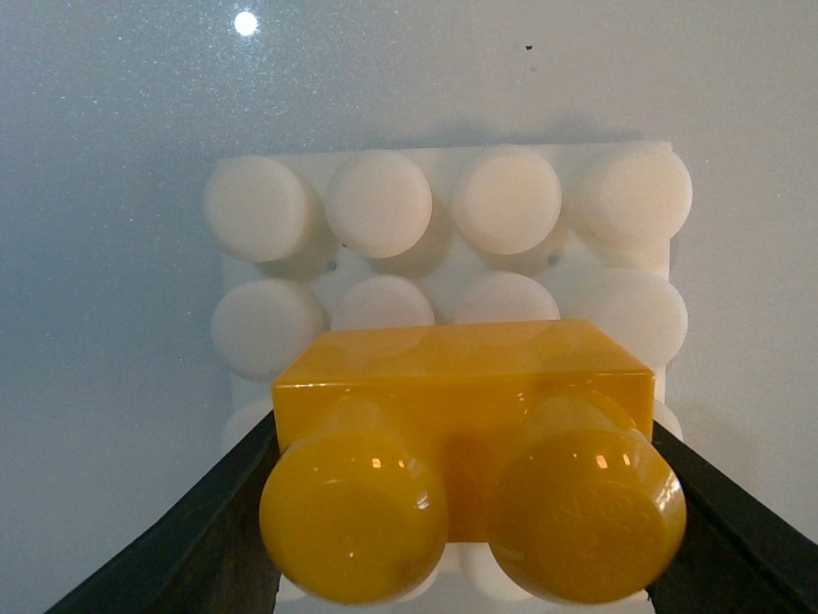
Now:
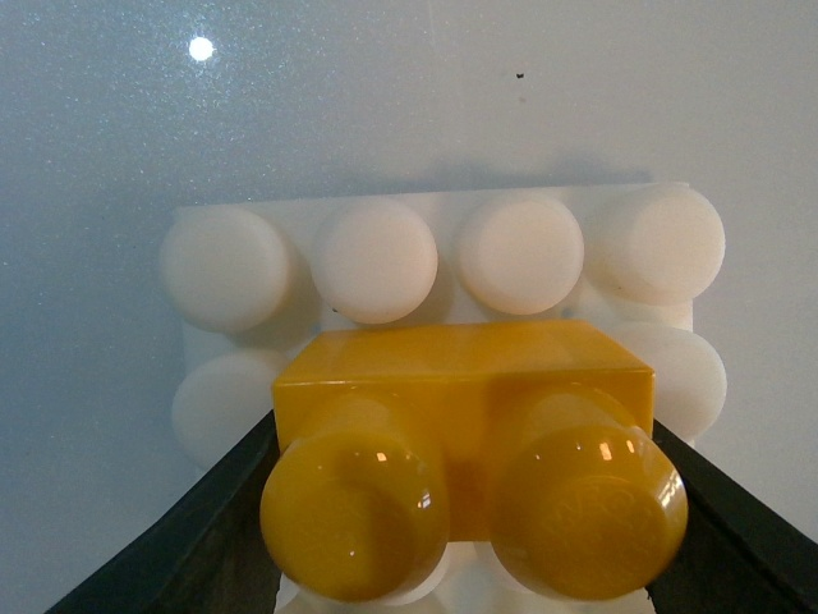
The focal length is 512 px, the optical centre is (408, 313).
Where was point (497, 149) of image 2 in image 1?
[498, 117]
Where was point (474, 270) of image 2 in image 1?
[464, 215]
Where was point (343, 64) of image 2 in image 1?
[365, 43]
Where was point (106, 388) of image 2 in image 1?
[163, 318]
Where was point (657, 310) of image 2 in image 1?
[634, 259]
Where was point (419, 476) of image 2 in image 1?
moved
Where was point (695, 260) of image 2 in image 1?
[663, 211]
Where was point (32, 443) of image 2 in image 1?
[104, 361]
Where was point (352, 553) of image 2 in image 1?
moved
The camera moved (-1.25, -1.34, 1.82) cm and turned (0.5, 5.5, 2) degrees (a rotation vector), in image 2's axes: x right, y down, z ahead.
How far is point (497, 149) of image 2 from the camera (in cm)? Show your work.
In image 1: (498, 117)
Lens distortion: small
Without the rotation = (498, 117) rotated by (-0.5, -5.5, -2) degrees = (441, 122)
Shift in x = 441 - 497 = -56 px
Pixels from centre = 441 - 408 = 33 px
Depth = (focal length · move right - pixels from centre · move ahead) / shift = (512 · (-1.25) - 33 · 1.82) / (-56) = (-640 - 60.06) / (-56) = -700.06 / (-56) = 12.5 cm
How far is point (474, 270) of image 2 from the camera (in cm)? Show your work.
In image 1: (464, 215)
Lens distortion: small
Without the rotation = (464, 215) rotated by (-0.5, -5.5, -2) degrees = (411, 219)
Shift in x = 411 - 474 = -63 px
Pixels from centre = 411 - 408 = 3 px
Depth = (focal length · move right - pixels from centre · move ahead) / shift = (512 · (-1.25) - 3 · 1.82) / (-63) = (-640 - 5.46) / (-63) = -645.46 / (-63) = 10.2 cm
